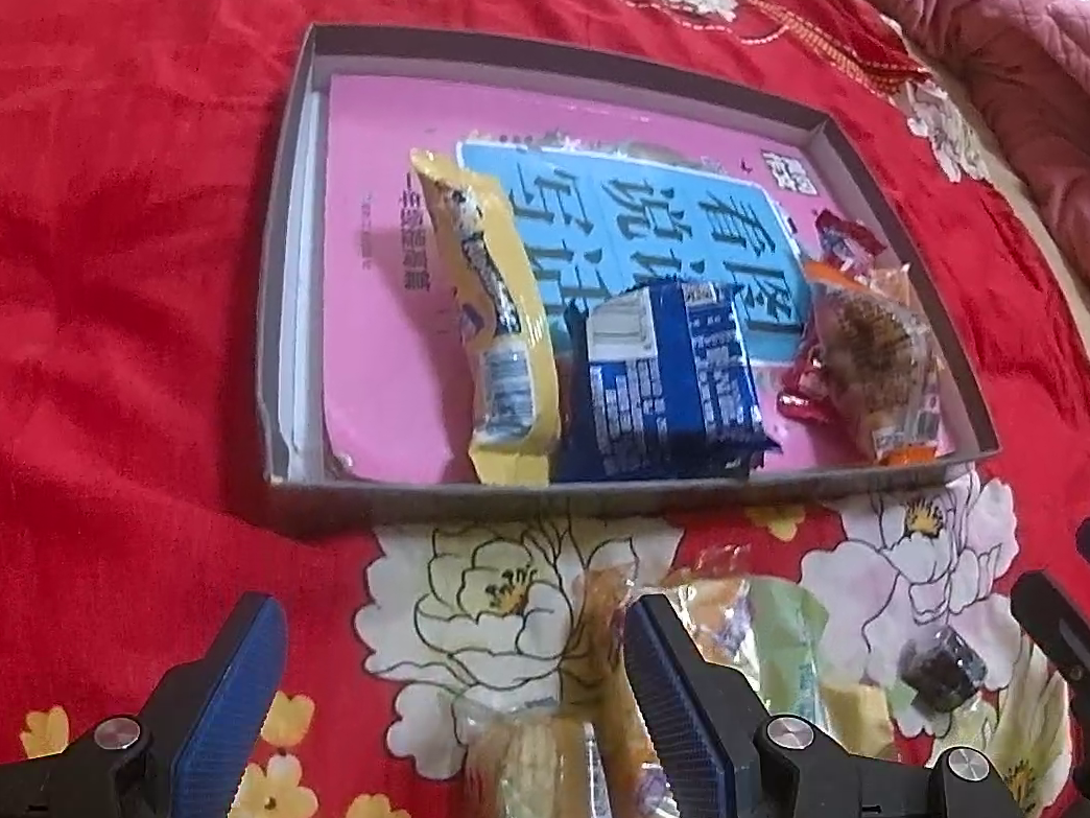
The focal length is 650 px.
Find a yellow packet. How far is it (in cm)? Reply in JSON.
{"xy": [491, 318], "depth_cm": 18.9}
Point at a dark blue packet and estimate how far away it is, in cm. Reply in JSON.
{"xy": [668, 380], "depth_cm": 18.5}
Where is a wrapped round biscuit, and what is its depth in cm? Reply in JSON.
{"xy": [538, 777], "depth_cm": 14.5}
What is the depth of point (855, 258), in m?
0.246
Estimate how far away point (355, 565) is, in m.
0.172
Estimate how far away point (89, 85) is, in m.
0.232
